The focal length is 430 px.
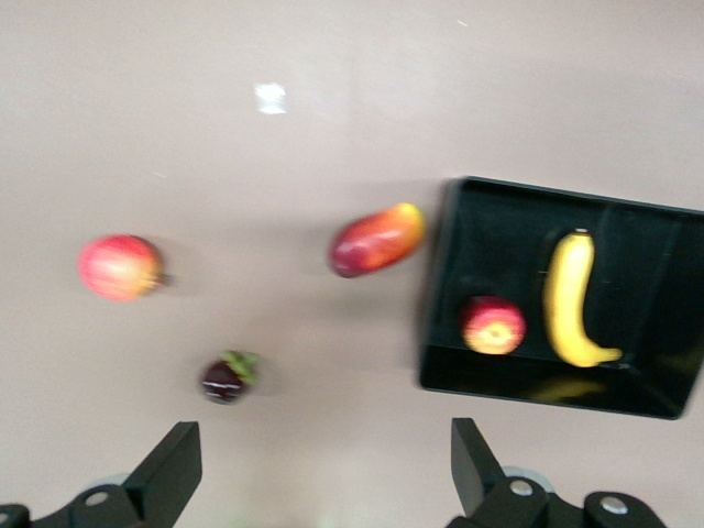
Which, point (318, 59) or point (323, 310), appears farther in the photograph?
point (323, 310)

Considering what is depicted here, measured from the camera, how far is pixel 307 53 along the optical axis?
0.471 metres

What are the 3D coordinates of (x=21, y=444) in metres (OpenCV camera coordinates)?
(-0.490, 0.258, 0.621)

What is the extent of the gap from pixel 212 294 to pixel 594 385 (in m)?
0.503

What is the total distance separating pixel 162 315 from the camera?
1.843 feet

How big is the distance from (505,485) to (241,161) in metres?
0.470

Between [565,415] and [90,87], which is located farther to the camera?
[565,415]

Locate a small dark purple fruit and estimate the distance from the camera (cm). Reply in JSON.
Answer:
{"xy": [224, 377], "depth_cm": 53.7}

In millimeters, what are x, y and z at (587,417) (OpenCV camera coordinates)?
(336, 215, 610)

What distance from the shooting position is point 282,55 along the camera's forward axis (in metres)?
0.471

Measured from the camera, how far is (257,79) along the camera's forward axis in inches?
18.84

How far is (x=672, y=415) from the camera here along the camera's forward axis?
506 millimetres

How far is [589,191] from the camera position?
51.7cm

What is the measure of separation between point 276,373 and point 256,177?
26.4cm

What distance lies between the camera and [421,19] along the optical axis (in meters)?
0.461

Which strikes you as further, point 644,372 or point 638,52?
point 644,372

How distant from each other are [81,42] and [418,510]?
766mm

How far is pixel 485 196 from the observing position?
0.517 meters
